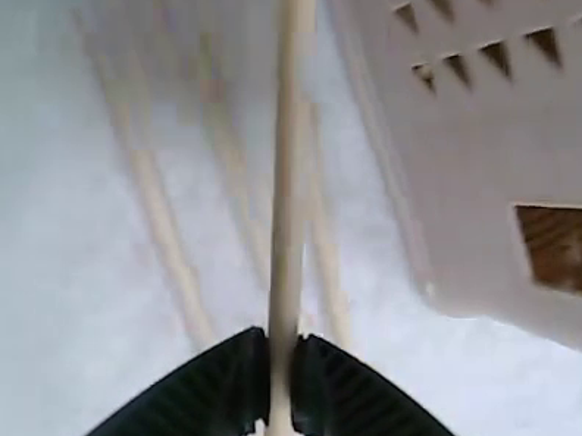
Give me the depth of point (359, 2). about 20.6 cm
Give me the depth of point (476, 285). about 21.2 cm
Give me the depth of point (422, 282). about 24.6 cm
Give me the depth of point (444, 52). about 17.5 cm
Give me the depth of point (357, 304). about 24.2 cm
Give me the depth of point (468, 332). about 26.3 cm
